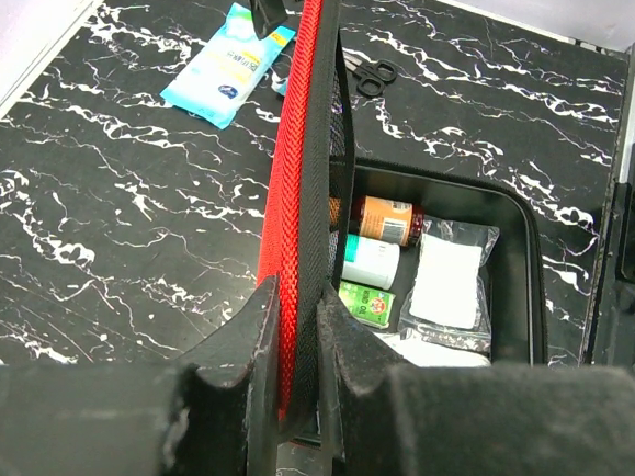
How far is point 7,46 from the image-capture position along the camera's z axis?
0.51 m

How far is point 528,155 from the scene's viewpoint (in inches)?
20.80

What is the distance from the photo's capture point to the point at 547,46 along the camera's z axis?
60.1cm

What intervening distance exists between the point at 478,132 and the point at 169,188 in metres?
0.38

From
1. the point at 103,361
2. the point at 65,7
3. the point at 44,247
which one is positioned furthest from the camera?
the point at 65,7

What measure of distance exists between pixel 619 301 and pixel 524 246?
155 millimetres

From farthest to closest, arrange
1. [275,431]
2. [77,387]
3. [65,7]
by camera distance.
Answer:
[65,7]
[275,431]
[77,387]

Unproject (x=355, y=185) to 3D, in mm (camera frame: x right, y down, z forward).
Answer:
(38, -52, 433)

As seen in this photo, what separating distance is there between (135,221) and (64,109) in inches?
7.29

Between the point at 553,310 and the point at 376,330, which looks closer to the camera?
the point at 376,330

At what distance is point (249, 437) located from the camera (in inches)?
2.52

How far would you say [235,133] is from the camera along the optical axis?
51.3cm

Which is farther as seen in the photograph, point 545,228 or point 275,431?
point 545,228

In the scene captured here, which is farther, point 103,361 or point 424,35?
point 424,35

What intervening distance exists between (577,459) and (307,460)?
40.1 cm

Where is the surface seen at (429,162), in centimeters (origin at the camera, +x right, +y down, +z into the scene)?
(13.3, -8.9, 51.4)

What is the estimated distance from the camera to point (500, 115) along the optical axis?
548 mm

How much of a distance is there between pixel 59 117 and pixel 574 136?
63.6 cm

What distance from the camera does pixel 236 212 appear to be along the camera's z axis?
474mm

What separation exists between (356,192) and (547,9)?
438 millimetres

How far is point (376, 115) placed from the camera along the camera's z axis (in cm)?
53.6

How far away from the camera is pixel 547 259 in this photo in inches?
18.77

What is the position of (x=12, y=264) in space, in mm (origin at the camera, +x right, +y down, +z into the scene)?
(-318, 28, 435)
